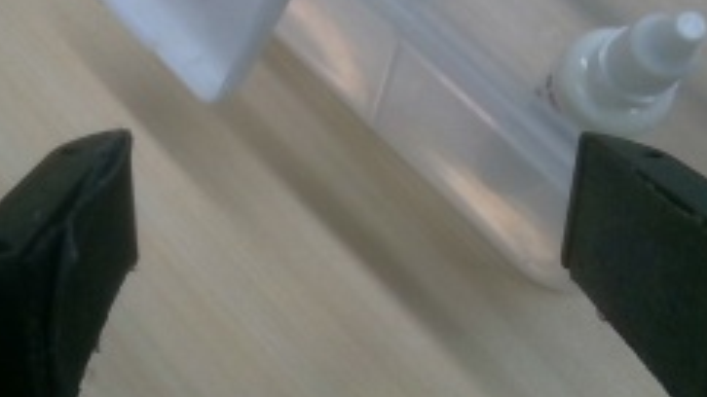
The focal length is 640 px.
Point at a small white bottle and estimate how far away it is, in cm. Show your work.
Pixel: (612, 86)
Edges: (584, 37), (672, 90)
Apparent size = √((672 - 584)² + (90 - 37)²) = 103 px
Actual size ≈ 2.6 cm
Distance = focal length × actual size / apparent size = 640 × 2.6 / 103 = 16.2 cm
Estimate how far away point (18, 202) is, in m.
0.076
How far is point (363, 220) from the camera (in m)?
0.212
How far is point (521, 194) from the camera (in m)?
0.213
